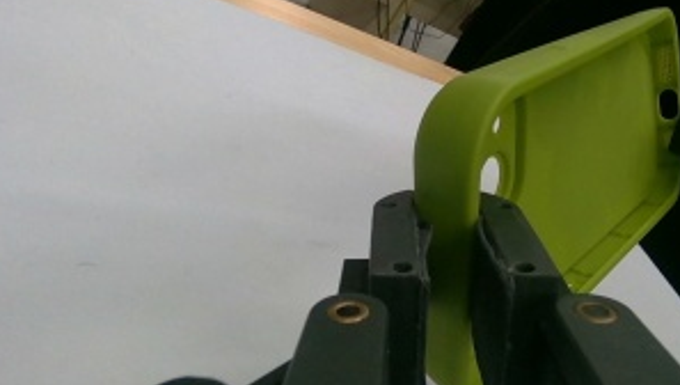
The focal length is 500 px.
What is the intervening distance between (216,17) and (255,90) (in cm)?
7.6

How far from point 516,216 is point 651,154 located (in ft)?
0.476

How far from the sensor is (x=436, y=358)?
0.100 meters

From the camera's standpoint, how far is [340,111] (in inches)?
13.58

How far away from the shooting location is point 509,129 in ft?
0.415

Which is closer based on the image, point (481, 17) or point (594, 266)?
point (594, 266)

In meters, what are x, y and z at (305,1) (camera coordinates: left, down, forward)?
(0.137, -0.791, 2.099)

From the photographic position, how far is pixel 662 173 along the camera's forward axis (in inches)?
8.01

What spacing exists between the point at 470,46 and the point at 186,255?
132.7cm

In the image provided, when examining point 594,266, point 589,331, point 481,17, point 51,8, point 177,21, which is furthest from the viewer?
point 481,17

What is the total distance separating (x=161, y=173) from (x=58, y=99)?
0.054 metres

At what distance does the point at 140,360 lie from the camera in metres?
0.166

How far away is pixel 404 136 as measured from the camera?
0.366 metres

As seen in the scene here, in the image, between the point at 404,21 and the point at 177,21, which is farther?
the point at 404,21

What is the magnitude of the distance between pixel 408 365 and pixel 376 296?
0.49 inches

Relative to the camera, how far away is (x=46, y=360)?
15.4 cm

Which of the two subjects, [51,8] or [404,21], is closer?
[51,8]

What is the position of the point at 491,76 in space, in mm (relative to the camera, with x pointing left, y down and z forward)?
(-29, -22, 93)

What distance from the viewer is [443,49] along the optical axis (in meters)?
1.686

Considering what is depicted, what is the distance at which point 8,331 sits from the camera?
0.508 feet

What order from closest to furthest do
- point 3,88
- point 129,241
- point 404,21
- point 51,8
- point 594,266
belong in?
point 594,266 → point 129,241 → point 3,88 → point 51,8 → point 404,21

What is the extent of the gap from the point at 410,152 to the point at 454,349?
0.873 feet

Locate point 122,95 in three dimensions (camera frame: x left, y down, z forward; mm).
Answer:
(103, -46, 250)
